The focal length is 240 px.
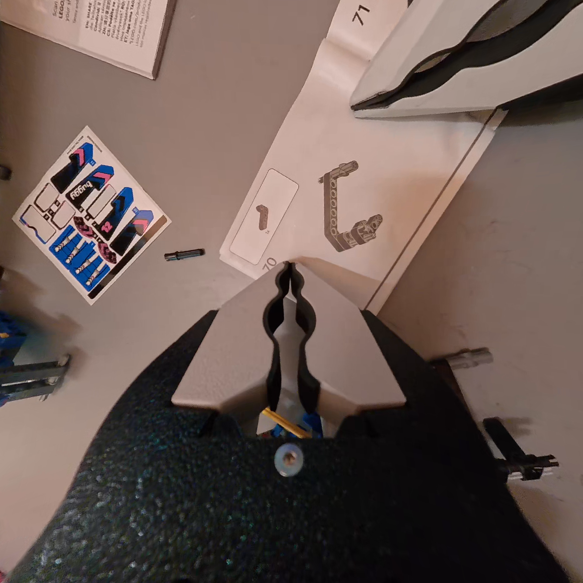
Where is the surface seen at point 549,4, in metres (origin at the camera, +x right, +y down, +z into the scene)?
(0.093, -0.104, 0.088)

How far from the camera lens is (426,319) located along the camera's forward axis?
15.0cm

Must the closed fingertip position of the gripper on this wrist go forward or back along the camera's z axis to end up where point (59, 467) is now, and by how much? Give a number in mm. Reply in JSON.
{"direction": "forward", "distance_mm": 41}

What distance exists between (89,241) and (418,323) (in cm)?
22.2

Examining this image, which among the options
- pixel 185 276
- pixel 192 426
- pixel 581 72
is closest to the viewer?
pixel 192 426

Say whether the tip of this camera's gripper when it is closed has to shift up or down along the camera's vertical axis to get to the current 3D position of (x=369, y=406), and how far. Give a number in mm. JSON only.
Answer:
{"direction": "down", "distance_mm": 45}

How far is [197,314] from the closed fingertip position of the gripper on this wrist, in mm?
71

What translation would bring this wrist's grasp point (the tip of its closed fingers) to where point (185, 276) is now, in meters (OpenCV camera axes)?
(-0.070, 0.004, 0.009)

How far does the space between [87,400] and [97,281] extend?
9.1 cm

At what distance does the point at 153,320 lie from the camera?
168 mm

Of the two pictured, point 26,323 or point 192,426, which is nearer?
point 192,426

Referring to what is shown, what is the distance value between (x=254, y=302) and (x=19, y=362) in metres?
0.211

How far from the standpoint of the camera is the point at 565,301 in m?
0.140

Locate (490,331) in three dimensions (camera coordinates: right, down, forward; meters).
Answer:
(0.120, 0.024, 0.147)

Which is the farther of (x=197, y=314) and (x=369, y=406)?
(x=197, y=314)

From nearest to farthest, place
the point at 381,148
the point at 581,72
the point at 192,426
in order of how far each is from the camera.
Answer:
the point at 192,426 → the point at 581,72 → the point at 381,148

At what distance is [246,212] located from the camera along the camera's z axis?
152 mm

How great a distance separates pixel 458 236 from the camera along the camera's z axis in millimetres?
141

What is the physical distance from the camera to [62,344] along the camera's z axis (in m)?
0.178

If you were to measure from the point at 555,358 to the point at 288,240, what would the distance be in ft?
0.570

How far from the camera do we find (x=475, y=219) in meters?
0.139

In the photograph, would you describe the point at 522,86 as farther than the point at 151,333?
No

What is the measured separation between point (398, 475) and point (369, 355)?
1.37 inches

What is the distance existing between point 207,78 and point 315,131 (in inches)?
2.77

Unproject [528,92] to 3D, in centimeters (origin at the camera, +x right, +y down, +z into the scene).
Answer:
(9.9, -8.3, 10.2)

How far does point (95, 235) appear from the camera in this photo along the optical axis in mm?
163

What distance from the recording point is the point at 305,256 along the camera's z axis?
15.2 centimetres
